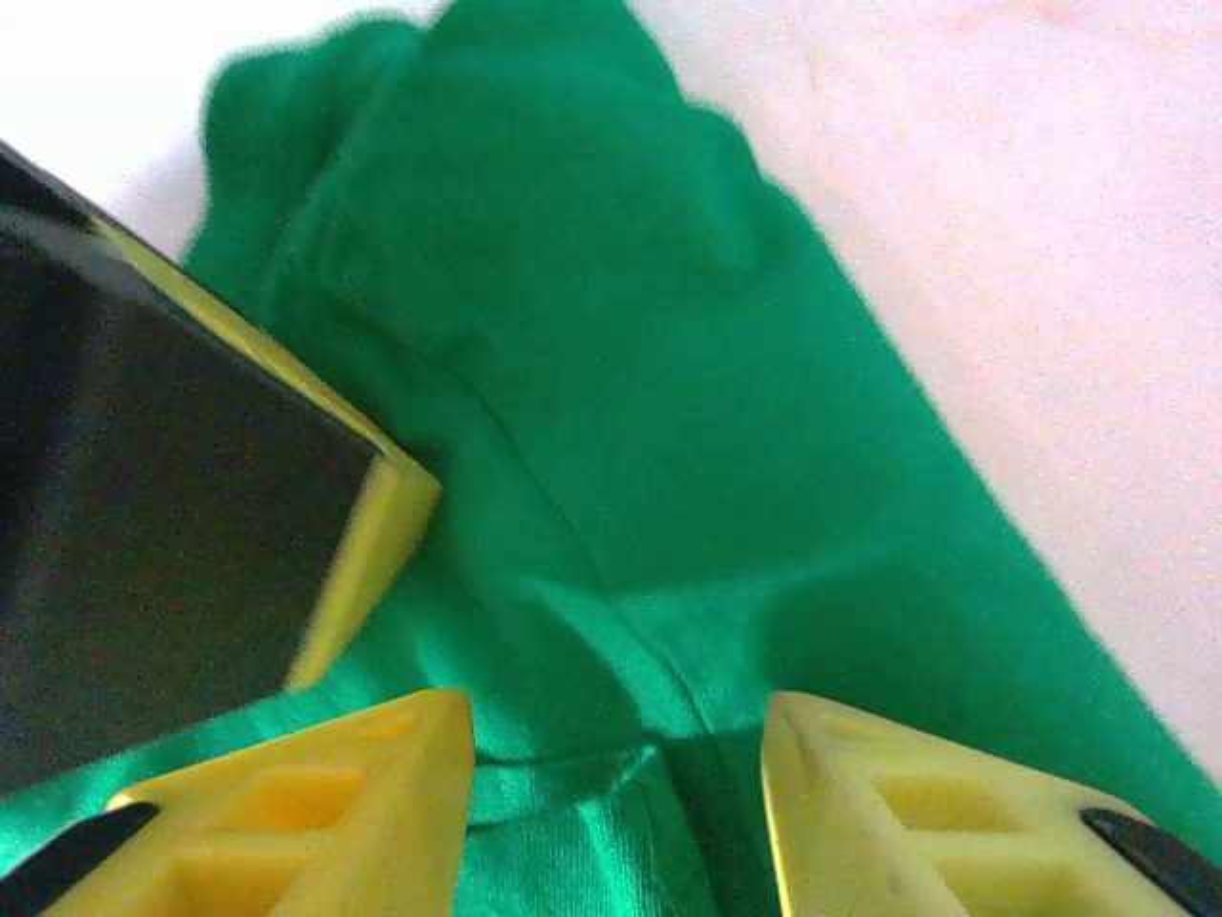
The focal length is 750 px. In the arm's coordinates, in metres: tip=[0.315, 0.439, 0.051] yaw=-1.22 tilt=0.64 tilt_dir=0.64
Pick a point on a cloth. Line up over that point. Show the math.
Cloth: at (711, 507)
Spot straight below the gripper: (638, 707)
Gap right in the picture ~ 0.012 m
Gap up in the picture ~ 0.029 m
Picture right, in the arm's axes = (cos(yaw), sin(yaw)) = (cos(-1.22), sin(-1.22)) = (0.344, -0.939)
Picture up, in the arm's axes = (-sin(yaw), cos(yaw)) = (0.939, 0.344)
Move = gap right * picture right + gap up * picture up = 0.012 * (0.344, -0.939) + 0.029 * (0.939, 0.344) = (0.031, -0.001) m
New position = tip + move = (0.315, 0.439) + (0.031, -0.001) = (0.346, 0.438) m
Distance to move = sqrt(0.031**2 + (-0.001)**2) = 0.031 m
Lined up before moving (within 0.02 m)? 0.031 >= 0.02, so no
